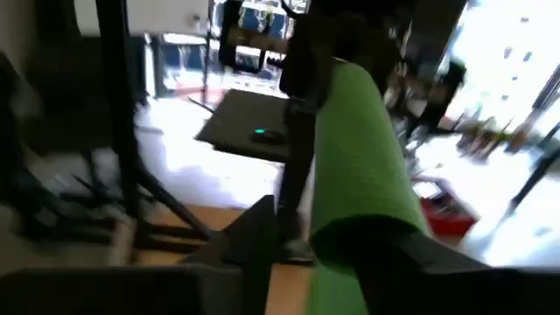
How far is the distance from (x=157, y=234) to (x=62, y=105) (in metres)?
1.374

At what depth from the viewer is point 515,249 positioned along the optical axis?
2.200 m

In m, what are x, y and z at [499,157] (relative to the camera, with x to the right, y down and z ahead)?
(2.527, -0.016, 3.302)

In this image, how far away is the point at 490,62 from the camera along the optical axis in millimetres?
3102

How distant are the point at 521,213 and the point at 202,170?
2.984 meters

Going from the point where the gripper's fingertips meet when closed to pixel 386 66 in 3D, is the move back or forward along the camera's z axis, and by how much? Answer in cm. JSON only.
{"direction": "forward", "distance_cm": 8.9}

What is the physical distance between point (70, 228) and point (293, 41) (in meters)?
0.789

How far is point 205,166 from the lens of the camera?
2371 mm

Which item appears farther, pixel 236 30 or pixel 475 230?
pixel 475 230

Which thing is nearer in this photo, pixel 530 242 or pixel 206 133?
pixel 206 133

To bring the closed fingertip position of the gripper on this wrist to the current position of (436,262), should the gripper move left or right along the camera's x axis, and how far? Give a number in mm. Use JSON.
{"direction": "right", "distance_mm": 21}

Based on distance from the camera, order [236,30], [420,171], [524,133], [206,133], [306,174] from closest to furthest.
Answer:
[236,30]
[306,174]
[206,133]
[524,133]
[420,171]

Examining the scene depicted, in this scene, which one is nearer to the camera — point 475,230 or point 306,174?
point 306,174

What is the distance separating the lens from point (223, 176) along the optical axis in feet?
7.558

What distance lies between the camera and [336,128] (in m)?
0.117

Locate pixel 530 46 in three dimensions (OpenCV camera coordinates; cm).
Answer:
(260.8, -118.6, 297.3)

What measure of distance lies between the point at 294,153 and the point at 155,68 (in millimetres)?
2936

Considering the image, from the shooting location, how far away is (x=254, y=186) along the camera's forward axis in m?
2.245

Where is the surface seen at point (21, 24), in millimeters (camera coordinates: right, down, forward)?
(-2019, -1028, 2146)

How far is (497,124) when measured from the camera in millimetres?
2016

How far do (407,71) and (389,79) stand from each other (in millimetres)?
21

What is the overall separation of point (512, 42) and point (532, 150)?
5.074 ft

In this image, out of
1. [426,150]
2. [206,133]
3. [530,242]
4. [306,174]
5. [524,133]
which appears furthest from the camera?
[426,150]

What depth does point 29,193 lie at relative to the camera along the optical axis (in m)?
0.633

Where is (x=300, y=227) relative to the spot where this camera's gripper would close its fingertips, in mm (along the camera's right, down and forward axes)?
(28, 156, 601)

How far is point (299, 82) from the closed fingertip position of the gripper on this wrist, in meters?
0.116

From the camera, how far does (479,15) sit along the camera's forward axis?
292.3 centimetres
